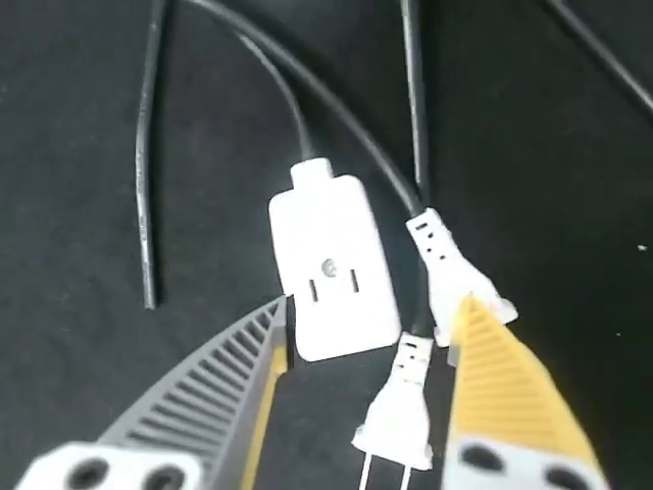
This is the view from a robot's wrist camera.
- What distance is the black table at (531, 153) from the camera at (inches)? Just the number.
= 5
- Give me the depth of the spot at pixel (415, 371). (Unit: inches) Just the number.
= 6
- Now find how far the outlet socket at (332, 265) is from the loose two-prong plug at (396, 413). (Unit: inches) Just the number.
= 2
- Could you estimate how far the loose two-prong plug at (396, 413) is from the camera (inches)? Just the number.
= 6
